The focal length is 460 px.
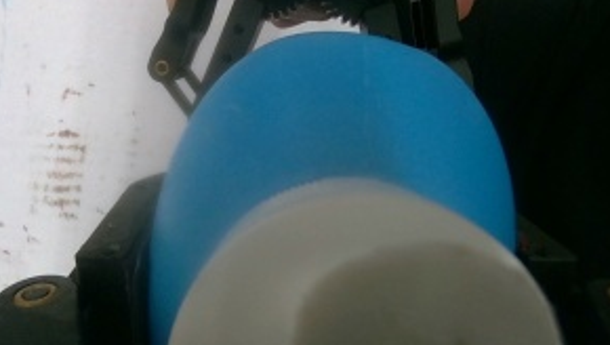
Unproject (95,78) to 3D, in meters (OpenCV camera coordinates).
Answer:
(-0.170, -0.076, 0.354)

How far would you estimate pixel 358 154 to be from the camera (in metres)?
0.069

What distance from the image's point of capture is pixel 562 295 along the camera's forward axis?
80 millimetres

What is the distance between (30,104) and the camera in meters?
0.350

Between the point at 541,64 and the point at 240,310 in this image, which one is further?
the point at 541,64

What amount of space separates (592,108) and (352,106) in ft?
1.420

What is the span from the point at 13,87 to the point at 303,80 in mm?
365

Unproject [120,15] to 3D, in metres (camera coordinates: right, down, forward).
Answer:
(-0.149, -0.126, 0.354)

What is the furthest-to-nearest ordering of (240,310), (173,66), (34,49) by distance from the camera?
(34,49)
(173,66)
(240,310)

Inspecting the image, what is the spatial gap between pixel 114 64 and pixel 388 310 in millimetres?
358

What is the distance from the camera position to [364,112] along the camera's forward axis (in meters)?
0.073

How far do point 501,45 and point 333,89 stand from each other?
46.1 cm

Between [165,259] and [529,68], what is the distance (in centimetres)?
47.4

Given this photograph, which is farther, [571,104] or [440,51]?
[571,104]

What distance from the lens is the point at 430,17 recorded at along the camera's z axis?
0.492 feet

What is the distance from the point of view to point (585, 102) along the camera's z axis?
0.434 m

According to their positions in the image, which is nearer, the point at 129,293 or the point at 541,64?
the point at 129,293

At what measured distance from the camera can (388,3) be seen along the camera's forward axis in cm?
15.3

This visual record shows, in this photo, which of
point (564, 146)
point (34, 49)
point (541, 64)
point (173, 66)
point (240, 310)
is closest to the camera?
point (240, 310)

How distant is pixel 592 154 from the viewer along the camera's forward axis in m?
0.418

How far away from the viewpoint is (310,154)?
0.069 meters

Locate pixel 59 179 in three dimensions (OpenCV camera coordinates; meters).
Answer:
(-0.201, 0.006, 0.354)

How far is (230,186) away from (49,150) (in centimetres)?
34.5
